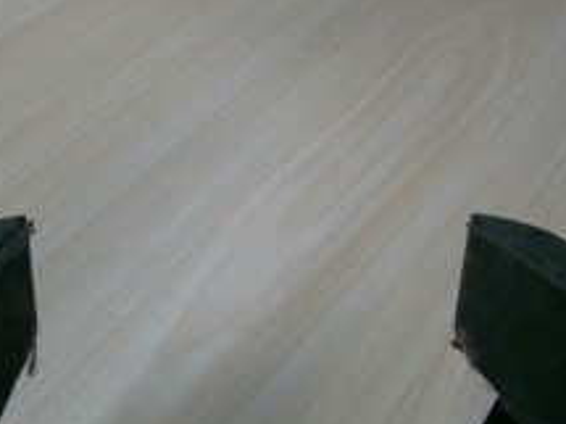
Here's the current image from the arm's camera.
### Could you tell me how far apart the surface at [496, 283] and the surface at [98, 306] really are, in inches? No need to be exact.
I get 4 in.

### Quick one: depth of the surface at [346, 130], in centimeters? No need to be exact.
It's roughly 19 cm from the lens.

